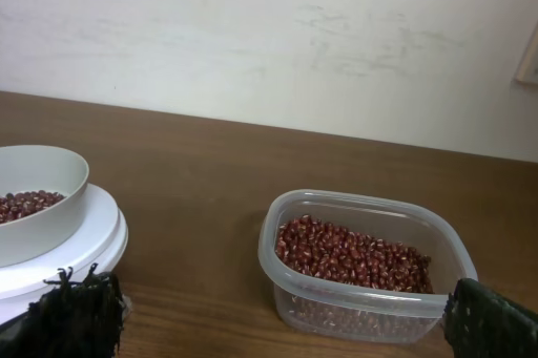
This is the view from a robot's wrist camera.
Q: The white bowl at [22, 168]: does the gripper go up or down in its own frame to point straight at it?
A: Move the gripper down.
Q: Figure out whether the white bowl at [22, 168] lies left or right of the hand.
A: Confirmed: left.
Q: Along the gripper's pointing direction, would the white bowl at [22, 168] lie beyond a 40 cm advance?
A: nope
